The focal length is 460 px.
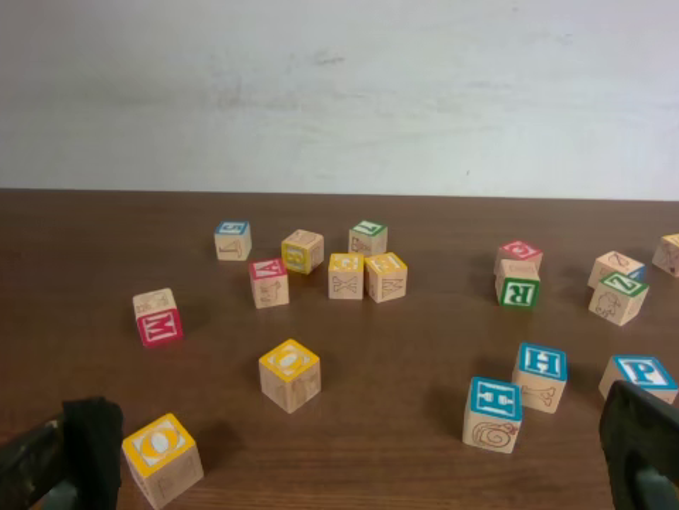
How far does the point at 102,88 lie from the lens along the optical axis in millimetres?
572

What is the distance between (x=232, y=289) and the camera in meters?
0.43

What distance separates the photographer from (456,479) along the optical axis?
26.6 centimetres

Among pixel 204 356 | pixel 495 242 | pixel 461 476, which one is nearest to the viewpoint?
pixel 461 476

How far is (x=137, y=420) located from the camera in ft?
1.00

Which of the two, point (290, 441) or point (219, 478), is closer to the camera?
point (219, 478)

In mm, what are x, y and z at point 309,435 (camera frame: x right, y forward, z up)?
(-19, 293, -115)

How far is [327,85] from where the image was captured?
0.56 m

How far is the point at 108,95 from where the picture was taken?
1.890 feet

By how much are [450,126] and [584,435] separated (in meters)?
0.40

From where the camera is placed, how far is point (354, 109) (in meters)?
0.57

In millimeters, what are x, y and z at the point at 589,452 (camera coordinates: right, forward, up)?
(155, 280, -122)

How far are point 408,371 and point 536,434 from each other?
9.5cm

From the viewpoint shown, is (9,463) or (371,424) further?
(371,424)

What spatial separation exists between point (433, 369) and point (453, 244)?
197 mm

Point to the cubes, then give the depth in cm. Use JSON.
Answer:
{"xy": [515, 289], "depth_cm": 39.9}

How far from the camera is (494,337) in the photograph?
37.2 cm

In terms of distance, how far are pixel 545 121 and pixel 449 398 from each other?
406mm
